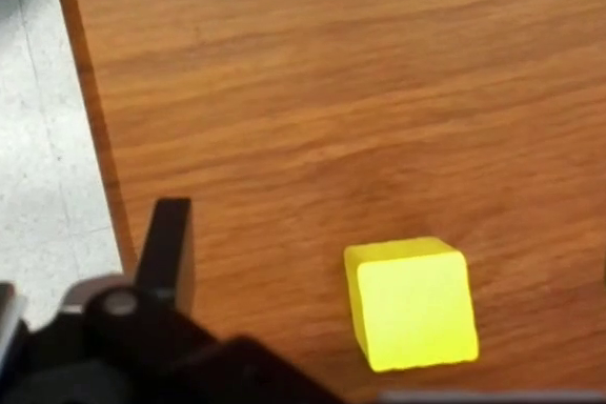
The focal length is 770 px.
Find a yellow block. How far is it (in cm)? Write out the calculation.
Location: (404, 274)
Endpoints: (353, 311), (469, 295)
Size in the image = √((469 − 353)² + (311 − 295)²) = 117 px
True size ≈ 3.2 cm
Distance from the camera = focal length × true size / size in the image = 770 × 3.2 / 117 = 21.1 cm
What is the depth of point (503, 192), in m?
0.242
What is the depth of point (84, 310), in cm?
11.2
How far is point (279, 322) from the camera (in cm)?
24.3
